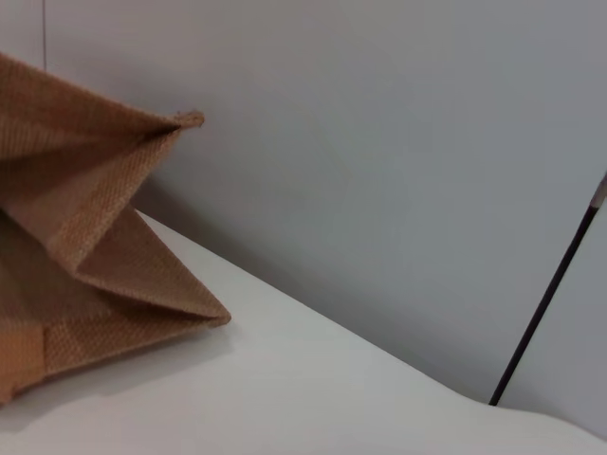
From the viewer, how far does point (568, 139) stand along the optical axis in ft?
0.85

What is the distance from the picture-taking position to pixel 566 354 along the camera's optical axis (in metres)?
0.30

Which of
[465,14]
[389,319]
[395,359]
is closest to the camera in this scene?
[465,14]

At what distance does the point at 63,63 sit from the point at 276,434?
1.122 feet

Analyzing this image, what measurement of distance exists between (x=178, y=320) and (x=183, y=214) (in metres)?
0.15

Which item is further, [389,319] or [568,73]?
[389,319]

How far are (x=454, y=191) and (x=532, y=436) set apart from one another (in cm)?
12.7

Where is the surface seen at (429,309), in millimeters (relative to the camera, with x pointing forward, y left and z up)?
(333, -69, -47)

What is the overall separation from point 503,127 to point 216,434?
7.46 inches

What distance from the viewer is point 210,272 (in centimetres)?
34.4

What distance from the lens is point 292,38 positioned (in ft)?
1.06

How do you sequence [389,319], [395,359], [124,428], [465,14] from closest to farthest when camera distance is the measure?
[124,428] < [465,14] < [395,359] < [389,319]

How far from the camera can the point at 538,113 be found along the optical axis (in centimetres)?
26.3

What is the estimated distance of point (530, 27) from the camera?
253 millimetres

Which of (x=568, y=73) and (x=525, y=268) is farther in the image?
(x=525, y=268)

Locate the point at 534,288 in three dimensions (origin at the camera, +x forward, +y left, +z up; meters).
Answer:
(0.293, -0.114, -0.030)

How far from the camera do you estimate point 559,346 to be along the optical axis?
0.30 m

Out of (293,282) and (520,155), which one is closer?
(520,155)

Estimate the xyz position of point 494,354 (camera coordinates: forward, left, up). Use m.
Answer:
(0.319, -0.102, -0.070)

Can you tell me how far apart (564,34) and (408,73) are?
0.242 feet

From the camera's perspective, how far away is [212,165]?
1.289ft

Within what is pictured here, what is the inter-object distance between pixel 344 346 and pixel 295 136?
4.99 inches

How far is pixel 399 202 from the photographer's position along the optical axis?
1.047ft
